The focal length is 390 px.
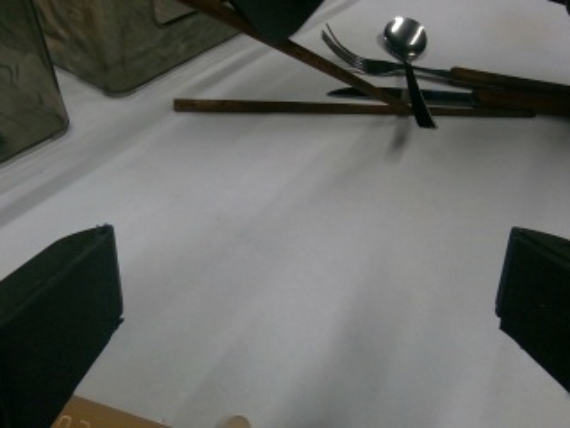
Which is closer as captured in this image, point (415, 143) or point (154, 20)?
point (154, 20)

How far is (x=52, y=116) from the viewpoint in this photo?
188mm

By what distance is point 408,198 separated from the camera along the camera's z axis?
0.207 m

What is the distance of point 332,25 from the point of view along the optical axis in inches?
13.14

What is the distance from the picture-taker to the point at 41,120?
184mm

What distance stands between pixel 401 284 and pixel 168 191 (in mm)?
116

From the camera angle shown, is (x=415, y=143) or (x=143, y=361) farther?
(x=415, y=143)

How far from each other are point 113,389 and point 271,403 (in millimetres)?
53

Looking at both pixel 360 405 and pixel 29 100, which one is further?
pixel 29 100

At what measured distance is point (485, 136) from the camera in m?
0.256

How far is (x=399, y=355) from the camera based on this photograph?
14.9 cm

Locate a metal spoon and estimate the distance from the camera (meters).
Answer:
(407, 38), 0.309 meters

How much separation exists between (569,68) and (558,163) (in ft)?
0.520

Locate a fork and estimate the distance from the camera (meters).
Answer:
(364, 63), 0.289 meters

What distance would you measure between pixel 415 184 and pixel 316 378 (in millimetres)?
123

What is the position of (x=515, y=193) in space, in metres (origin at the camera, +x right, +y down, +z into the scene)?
(0.131, -0.012, 0.222)

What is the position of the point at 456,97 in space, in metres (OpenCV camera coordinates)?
(0.120, -0.082, 0.272)

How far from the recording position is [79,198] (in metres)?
0.173

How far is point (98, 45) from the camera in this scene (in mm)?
205
